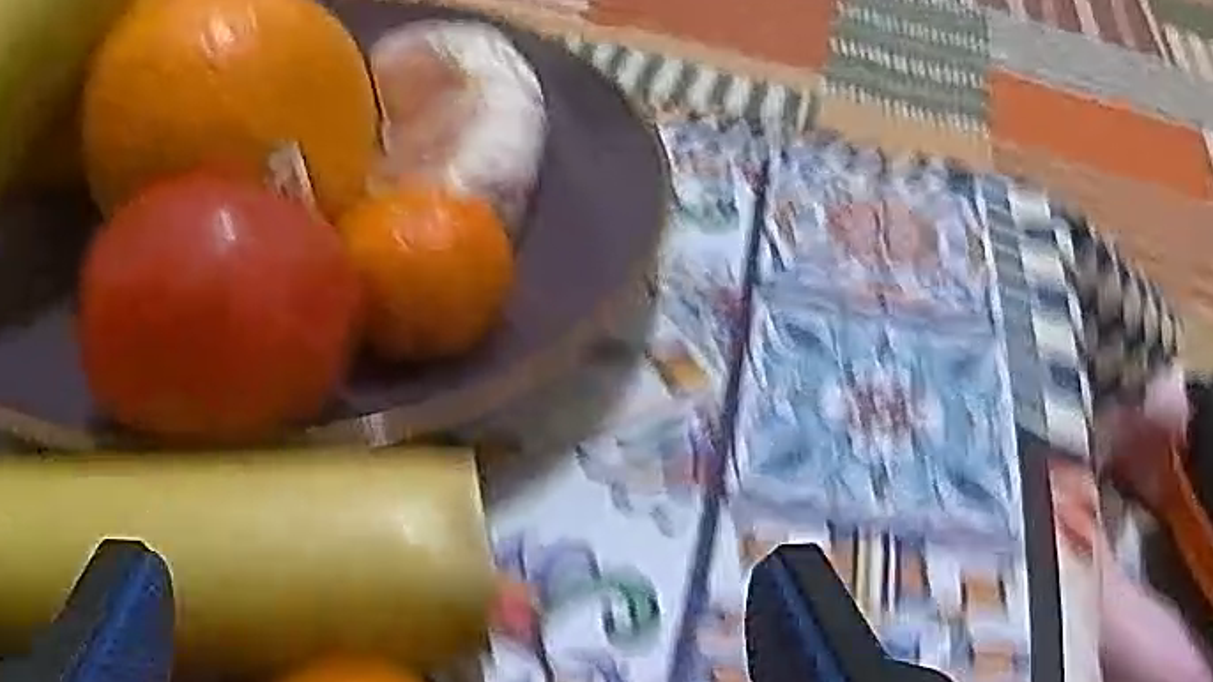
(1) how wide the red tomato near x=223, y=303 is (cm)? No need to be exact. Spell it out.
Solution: Five centimetres.
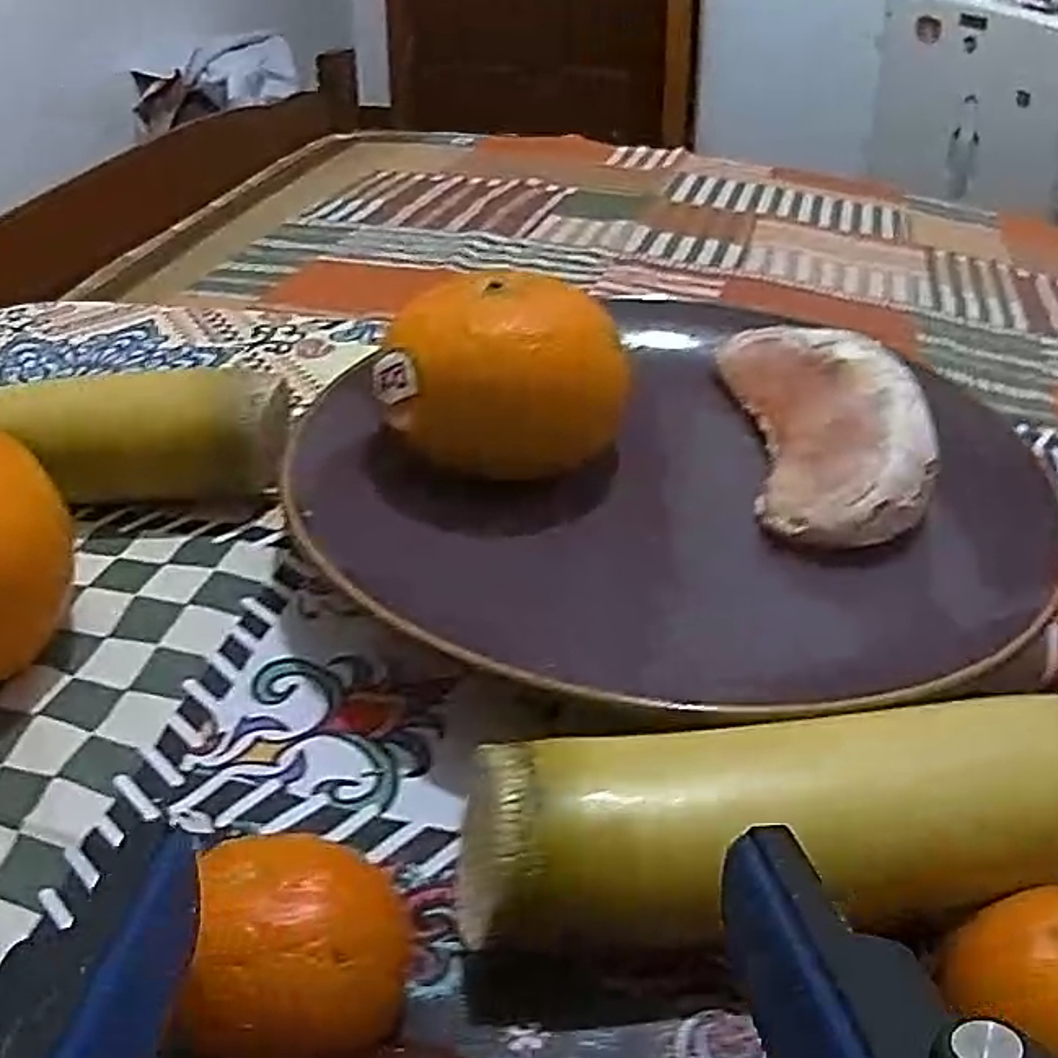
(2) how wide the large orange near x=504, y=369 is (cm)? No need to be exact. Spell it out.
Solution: Six centimetres.
